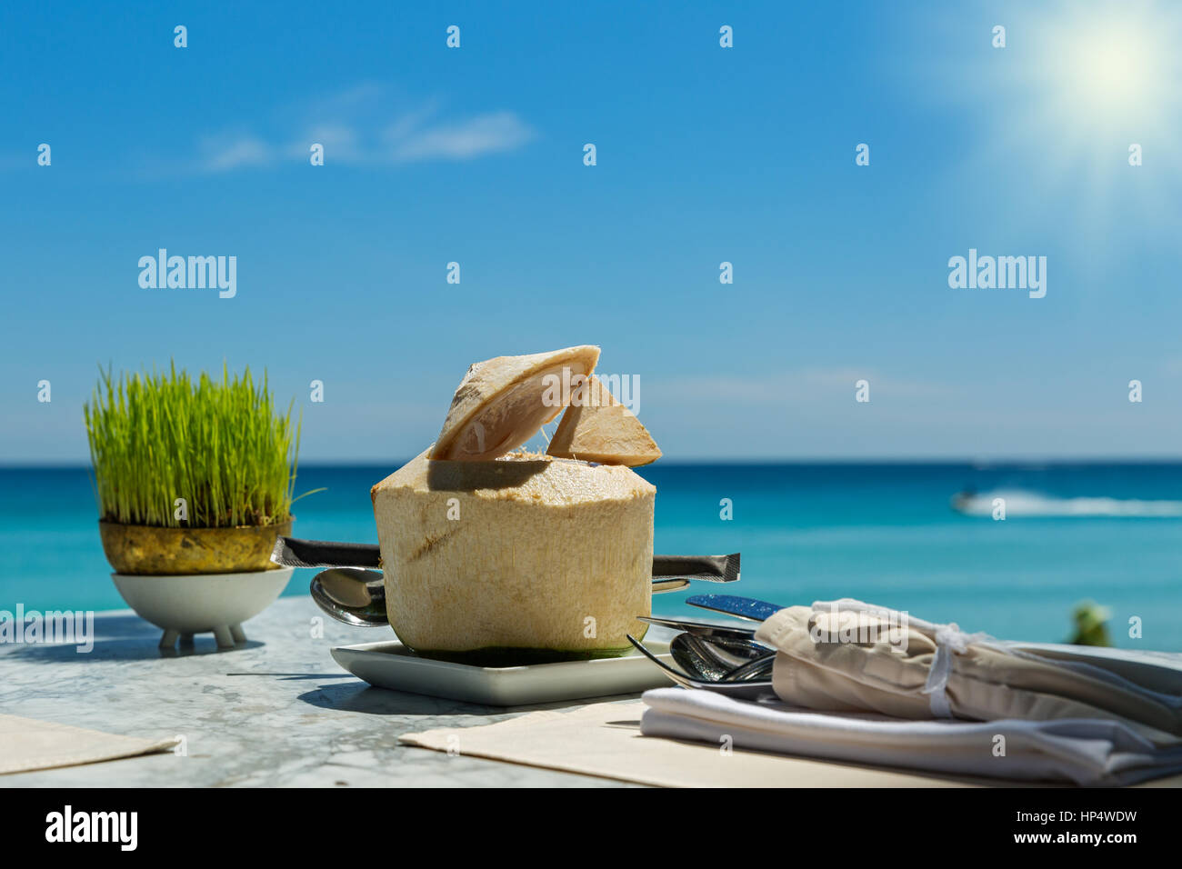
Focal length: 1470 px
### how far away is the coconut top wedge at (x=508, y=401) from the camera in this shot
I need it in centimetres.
66.2

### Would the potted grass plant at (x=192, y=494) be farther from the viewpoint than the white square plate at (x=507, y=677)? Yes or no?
yes

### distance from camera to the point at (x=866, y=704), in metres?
0.541

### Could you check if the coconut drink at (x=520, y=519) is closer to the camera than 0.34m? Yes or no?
no

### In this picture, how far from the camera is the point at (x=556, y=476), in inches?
25.4

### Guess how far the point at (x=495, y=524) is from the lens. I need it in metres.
0.631

